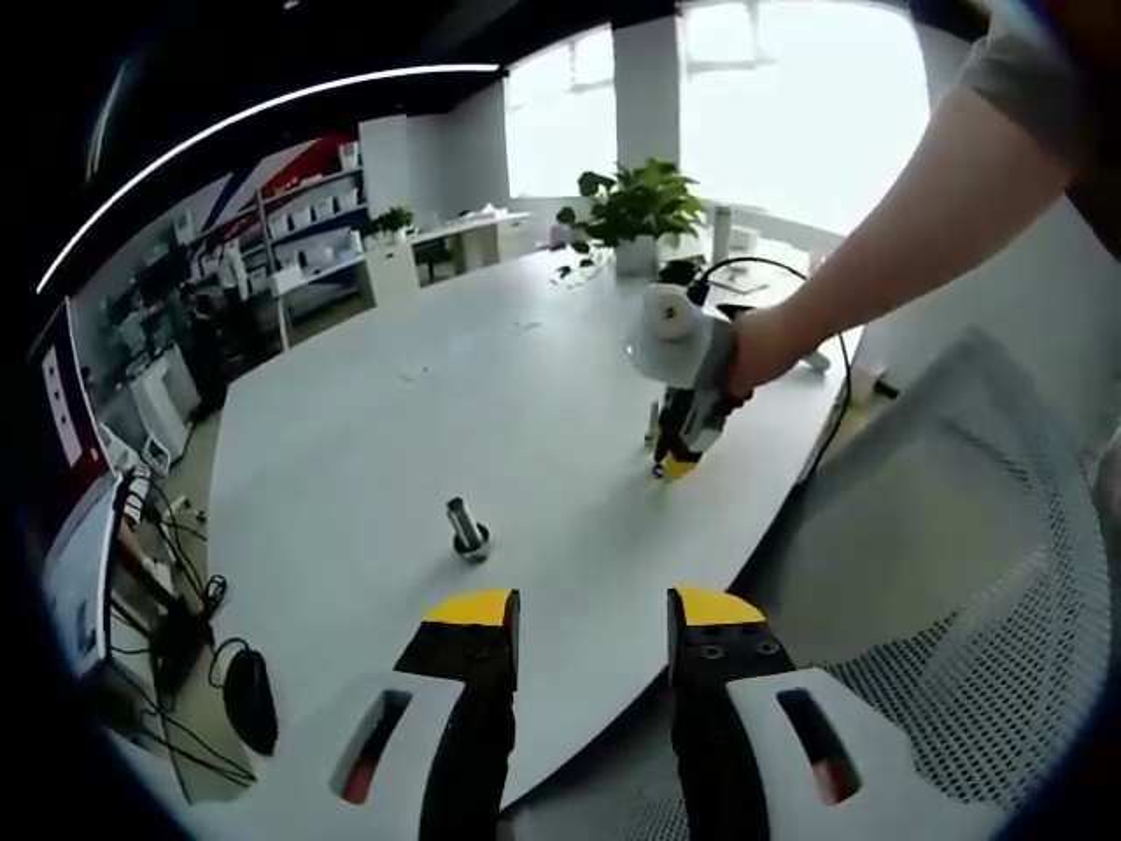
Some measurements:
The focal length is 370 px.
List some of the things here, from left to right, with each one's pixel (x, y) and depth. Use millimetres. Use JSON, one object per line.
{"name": "green potted plant", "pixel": [393, 221], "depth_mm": 2662}
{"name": "metal bolt", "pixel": [472, 540], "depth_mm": 311}
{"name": "green potted plant", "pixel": [631, 209], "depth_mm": 885}
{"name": "white bottle", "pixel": [722, 226], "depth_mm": 1086}

